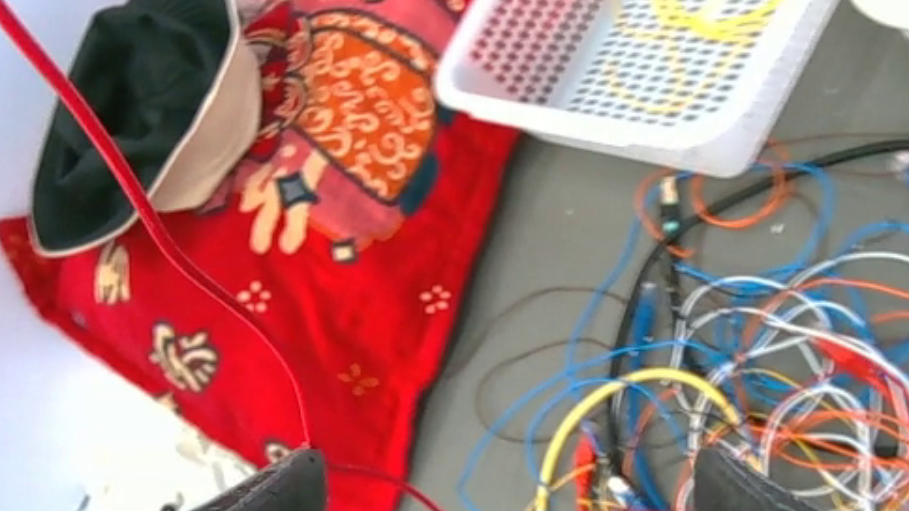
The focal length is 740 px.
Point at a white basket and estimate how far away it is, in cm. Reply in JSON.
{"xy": [562, 53], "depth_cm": 61.5}
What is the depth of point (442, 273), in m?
0.578
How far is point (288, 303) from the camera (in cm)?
55.4
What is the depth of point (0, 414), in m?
0.718
